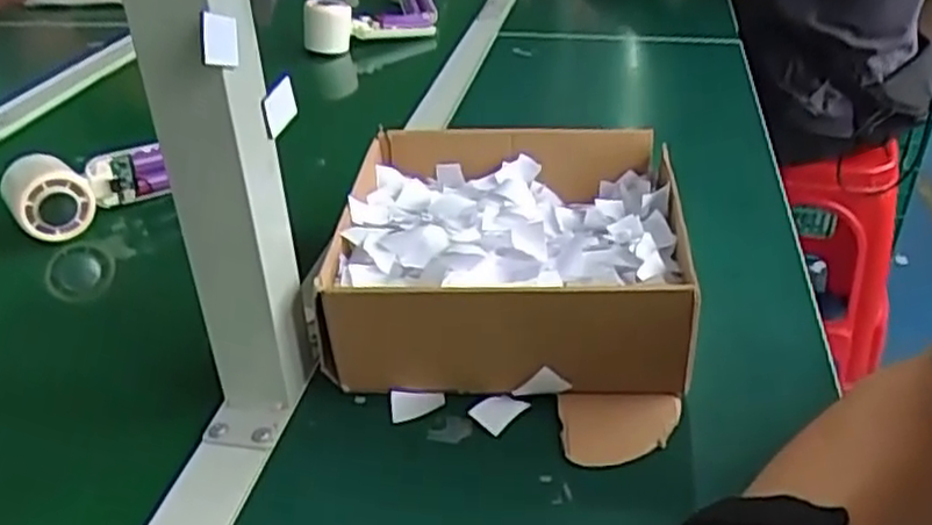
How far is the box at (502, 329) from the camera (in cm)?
52.6
